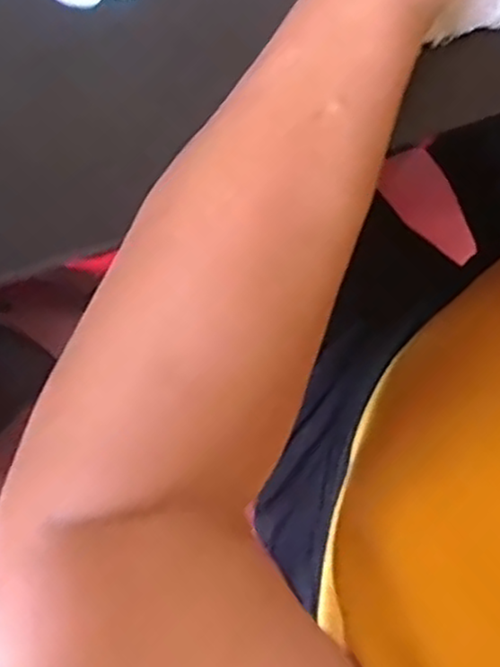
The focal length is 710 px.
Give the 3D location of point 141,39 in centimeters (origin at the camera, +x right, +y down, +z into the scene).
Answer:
(-4.6, -12.3, 28.7)

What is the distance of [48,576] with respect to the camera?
8.80 inches

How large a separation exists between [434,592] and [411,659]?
0.058 feet

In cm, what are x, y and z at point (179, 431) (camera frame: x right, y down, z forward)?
(-2.1, 2.8, 23.6)

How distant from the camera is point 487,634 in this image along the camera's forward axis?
189 millimetres

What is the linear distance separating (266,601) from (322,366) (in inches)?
9.59

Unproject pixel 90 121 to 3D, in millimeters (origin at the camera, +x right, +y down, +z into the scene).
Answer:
(-67, -89, 296)

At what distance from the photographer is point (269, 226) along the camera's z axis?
0.23 metres

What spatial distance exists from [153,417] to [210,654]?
0.07 metres

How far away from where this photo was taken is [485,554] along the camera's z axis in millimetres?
208

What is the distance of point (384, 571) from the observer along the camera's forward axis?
0.759 ft

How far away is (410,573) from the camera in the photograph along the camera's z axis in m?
0.22

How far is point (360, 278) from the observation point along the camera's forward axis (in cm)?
47.5

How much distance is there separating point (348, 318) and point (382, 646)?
278mm

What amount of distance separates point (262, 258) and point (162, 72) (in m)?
0.11

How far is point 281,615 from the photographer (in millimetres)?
232

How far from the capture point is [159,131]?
29.2 centimetres
